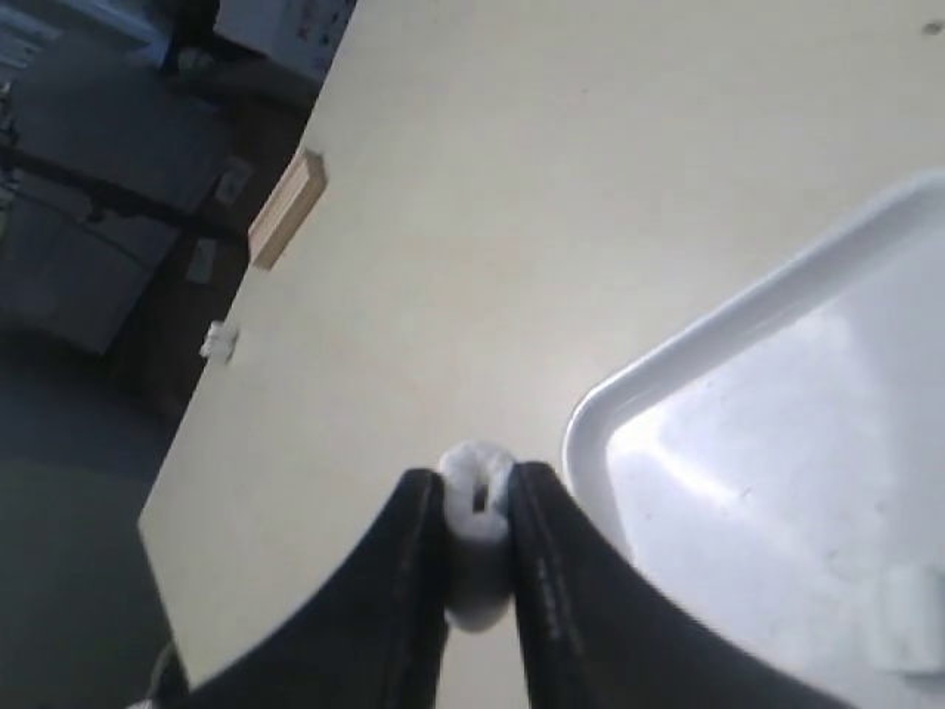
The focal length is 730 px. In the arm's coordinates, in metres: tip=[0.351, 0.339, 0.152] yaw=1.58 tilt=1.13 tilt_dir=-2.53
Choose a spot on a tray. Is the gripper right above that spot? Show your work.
Tray: at (759, 464)
Where the gripper would land: (894, 614)
Error right in the picture ≈ -0.033 m
Error up in the picture ≈ 0.051 m
Picture right, in the arm's axes = (cos(yaw), sin(yaw)) = (cos(1.58), sin(1.58)) = (-0.009, 1.000)
Picture up, in the arm's axes = (-sin(yaw), cos(yaw)) = (-1.000, -0.009)
Move = error right × picture right + error up × picture up = -0.033 × (-0.009, 1.000) + 0.051 × (-1.000, -0.009) = (-0.051, -0.033) m
Goal = tip + move = (0.351, 0.339) + (-0.051, -0.033) = (0.300, 0.306) m
Distance to move = √((-0.051)² + (-0.033)²) = 0.061 m
Lined up (within 0.02 m)? 0.061 ≥ 0.02, so no
